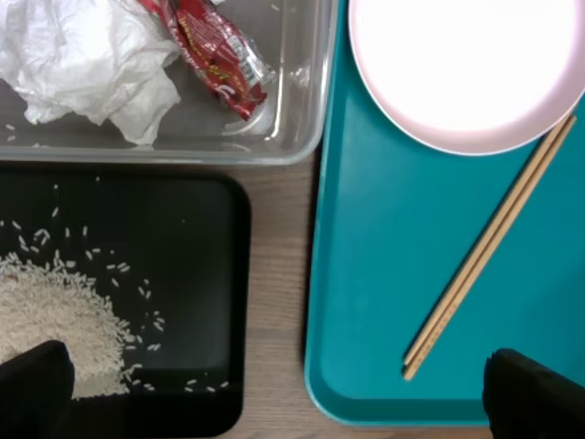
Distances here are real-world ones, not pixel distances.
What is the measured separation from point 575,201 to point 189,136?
0.30 metres

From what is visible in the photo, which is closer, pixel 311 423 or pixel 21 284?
pixel 21 284

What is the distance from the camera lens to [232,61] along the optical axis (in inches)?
10.49

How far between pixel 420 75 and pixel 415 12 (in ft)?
0.14

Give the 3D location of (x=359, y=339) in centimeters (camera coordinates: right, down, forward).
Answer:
(5.3, 9.6, 34.7)

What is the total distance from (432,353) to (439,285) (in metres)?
0.06

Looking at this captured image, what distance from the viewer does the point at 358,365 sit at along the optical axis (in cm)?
35.0

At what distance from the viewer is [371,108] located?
313mm

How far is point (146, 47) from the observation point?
240 mm

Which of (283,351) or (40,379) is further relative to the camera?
(283,351)

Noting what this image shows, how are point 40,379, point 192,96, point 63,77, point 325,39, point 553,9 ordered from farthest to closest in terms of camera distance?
point 553,9 > point 192,96 > point 63,77 > point 325,39 > point 40,379

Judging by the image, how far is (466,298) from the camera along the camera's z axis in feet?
1.15

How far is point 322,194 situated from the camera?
1.017 feet

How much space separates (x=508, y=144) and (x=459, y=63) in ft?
0.23

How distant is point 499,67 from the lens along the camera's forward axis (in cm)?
31.7

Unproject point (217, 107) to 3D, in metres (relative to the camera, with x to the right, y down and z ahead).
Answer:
(-0.052, -0.077, 0.294)

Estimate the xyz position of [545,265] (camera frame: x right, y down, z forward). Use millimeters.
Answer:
(206, 37, 356)

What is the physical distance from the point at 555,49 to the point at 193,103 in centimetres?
26.6

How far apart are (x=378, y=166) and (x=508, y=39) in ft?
0.43

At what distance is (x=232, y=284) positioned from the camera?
0.33m

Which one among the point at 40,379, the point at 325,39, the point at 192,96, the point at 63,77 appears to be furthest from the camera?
the point at 192,96

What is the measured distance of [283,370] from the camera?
345 millimetres

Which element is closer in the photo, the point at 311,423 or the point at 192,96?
the point at 192,96
